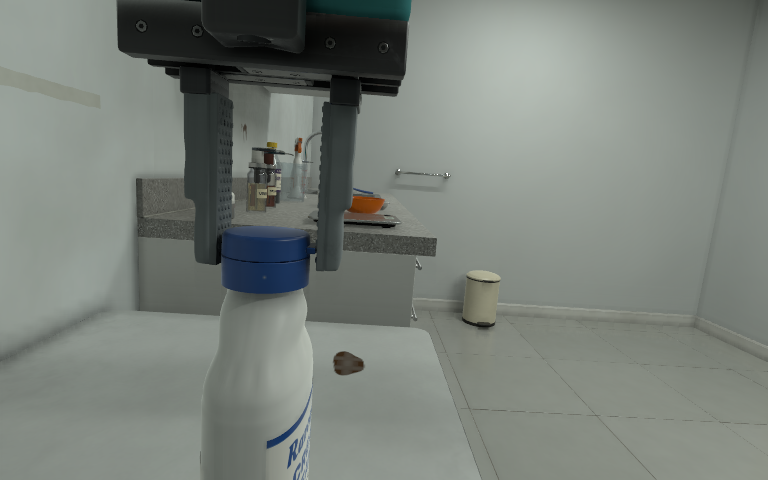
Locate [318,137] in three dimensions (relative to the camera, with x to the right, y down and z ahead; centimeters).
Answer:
(-49.0, -76.6, 301.3)

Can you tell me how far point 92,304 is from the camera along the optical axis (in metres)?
0.712

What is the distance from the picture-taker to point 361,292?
86.4cm

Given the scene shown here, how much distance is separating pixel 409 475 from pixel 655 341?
3.241m

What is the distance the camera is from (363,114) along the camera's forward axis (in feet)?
9.828

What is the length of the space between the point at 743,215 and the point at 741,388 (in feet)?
4.472

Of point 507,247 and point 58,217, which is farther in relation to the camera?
point 507,247

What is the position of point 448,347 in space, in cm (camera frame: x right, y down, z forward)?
(40.7, 67.9, 254.6)

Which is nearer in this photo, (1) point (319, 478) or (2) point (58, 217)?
(1) point (319, 478)

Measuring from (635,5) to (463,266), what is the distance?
7.454 ft

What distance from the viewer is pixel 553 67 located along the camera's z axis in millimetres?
2979

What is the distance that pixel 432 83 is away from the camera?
9.758ft

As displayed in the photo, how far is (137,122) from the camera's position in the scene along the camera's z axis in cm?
80.8

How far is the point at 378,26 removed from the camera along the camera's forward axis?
156mm

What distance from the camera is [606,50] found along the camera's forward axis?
2.970m

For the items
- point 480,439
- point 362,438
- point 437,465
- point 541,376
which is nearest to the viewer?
point 437,465

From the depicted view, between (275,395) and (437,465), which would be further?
(437,465)

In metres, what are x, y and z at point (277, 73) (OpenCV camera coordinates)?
(-0.045, -0.071, 0.172)

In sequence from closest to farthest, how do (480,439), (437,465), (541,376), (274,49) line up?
1. (274,49)
2. (437,465)
3. (480,439)
4. (541,376)

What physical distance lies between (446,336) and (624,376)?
1052mm

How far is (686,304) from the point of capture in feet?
10.808

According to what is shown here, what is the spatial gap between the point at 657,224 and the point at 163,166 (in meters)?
3.496

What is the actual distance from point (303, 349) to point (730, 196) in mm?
3946
